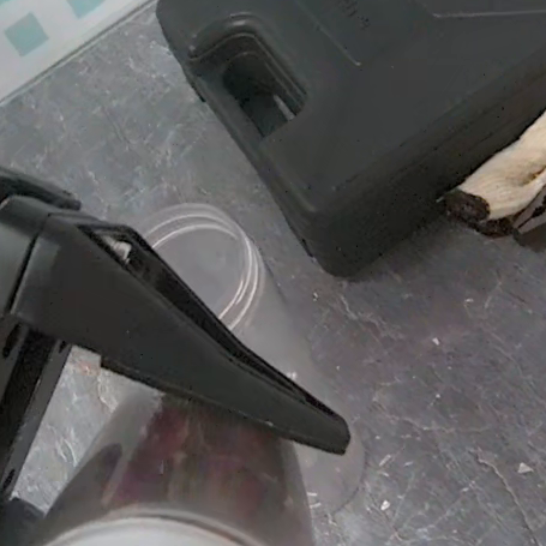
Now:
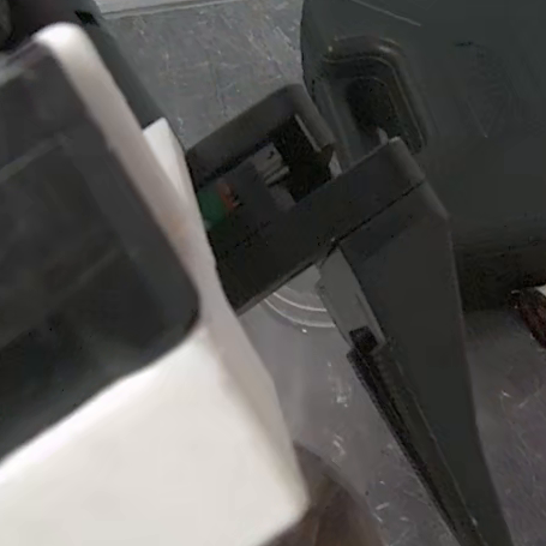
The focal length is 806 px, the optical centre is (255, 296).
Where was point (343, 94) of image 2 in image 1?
[221, 82]
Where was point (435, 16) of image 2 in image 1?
out of view
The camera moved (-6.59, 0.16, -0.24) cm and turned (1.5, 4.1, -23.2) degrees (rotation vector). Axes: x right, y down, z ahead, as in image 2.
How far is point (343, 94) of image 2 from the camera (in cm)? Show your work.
Match in image 1: (221, 82)
Lens distortion: small, but non-square pixels can throw off triangulation
Estimated depth ≈ 52.1 cm
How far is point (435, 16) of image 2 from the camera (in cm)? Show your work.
Match in image 1: out of view, so can't triangulate
Estimated depth ≈ 52.9 cm
